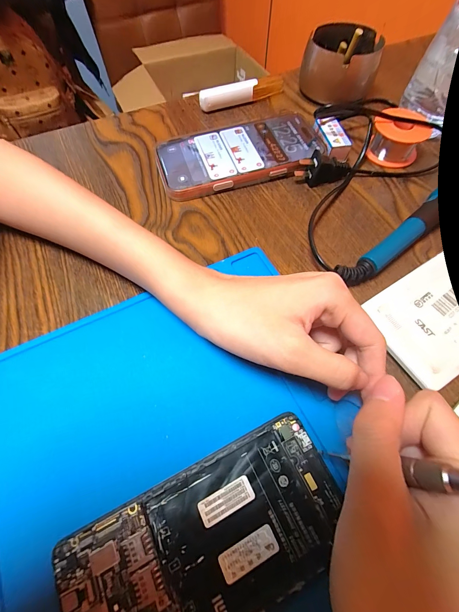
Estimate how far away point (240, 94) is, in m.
0.321
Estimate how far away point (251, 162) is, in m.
0.279
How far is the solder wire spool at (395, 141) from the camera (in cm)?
28.6
